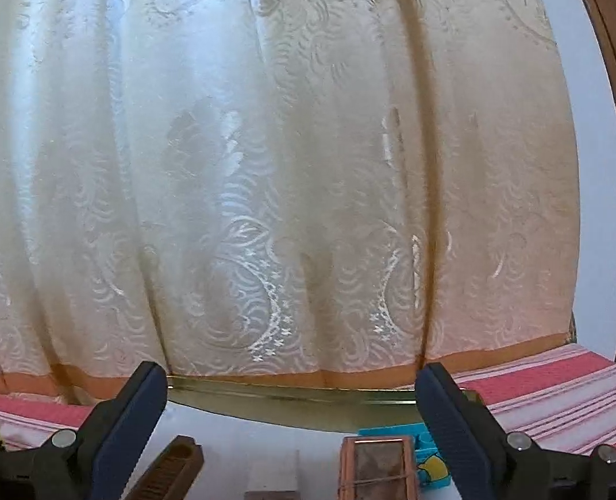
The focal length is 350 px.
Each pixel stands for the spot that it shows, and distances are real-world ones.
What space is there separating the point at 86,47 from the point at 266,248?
287mm

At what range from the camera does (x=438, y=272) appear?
340 millimetres

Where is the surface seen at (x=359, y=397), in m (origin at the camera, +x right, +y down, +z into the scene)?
(0.044, 0.122, 0.273)

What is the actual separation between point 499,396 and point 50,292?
513mm

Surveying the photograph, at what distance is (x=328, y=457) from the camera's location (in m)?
0.245

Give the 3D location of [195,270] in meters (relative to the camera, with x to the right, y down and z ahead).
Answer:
(-0.108, 0.019, 0.326)

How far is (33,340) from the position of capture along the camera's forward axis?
30.1 cm

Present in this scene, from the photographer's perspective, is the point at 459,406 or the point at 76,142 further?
the point at 76,142

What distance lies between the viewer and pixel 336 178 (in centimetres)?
33.4

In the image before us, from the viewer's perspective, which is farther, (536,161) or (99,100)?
(536,161)

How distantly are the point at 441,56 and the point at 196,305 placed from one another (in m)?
0.345

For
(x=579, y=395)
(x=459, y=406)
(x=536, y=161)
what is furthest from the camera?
(x=536, y=161)

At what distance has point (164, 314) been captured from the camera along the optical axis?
340mm

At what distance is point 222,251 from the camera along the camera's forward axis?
317 millimetres

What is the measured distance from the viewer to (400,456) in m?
0.170

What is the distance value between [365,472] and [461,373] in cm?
25.4

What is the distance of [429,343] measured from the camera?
362 millimetres

